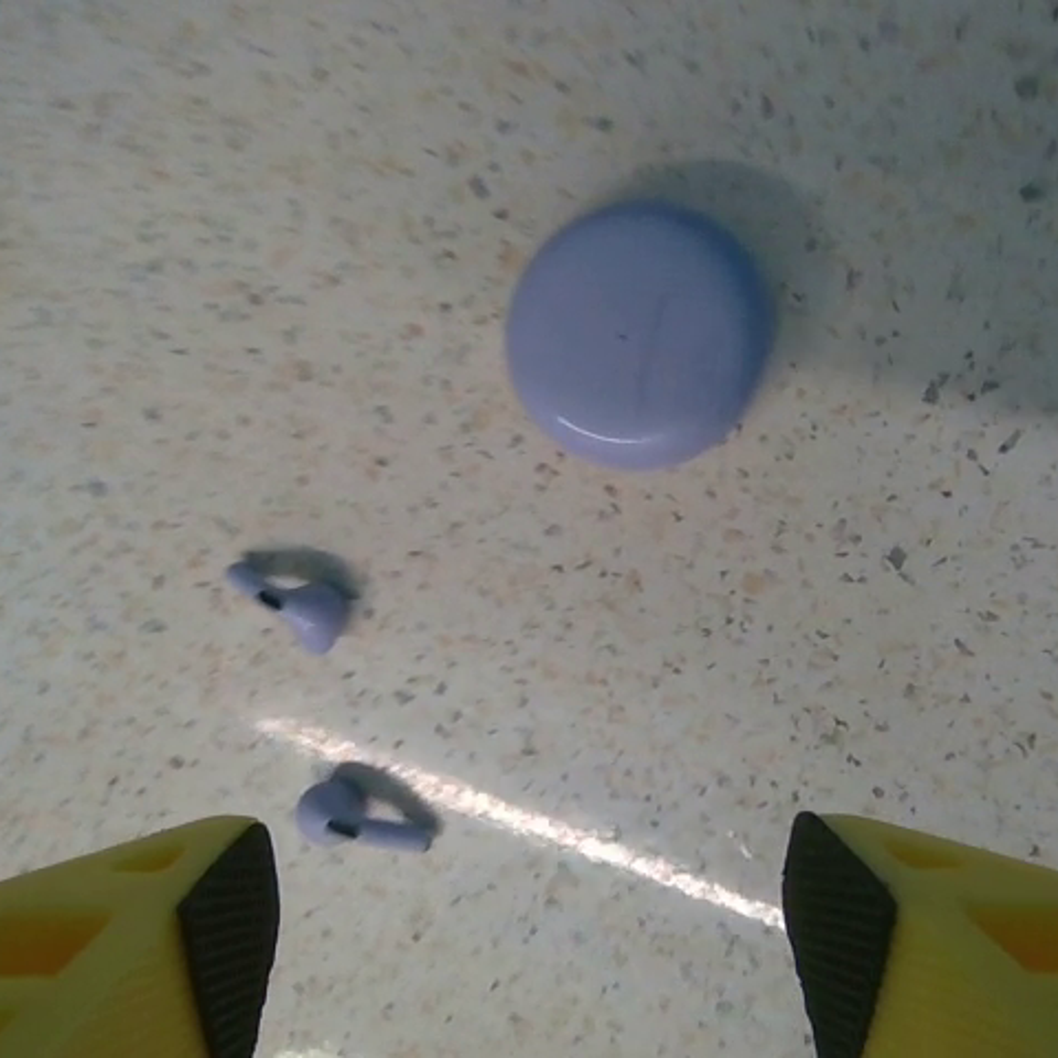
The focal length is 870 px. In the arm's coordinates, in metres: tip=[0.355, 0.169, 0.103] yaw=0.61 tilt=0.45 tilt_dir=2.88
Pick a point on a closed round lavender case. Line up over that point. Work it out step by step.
Closed round lavender case: pixel (640, 331)
Going straight down, the gripper lands at: (659, 653)
Gap right in the picture ≈ -0.001 m
Gap up in the picture ≈ 0.064 m
Picture right, in the arm's axes = (cos(yaw), sin(yaw)) = (cos(0.61), sin(0.61)) = (0.820, 0.573)
Picture up, in the arm's axes = (-sin(yaw), cos(yaw)) = (-0.573, 0.820)
Move = gap right · picture right + gap up · picture up = -0.001 · (0.820, 0.573) + 0.064 · (-0.573, 0.820) = (-0.037, 0.052) m
New position = tip + move = (0.355, 0.169) + (-0.037, 0.052) = (0.318, 0.221) m
Distance to move = √((-0.037)² + 0.052²) = 0.064 m
Lined up to begin with (within 0.02 m)? 0.064 ≥ 0.02, so no
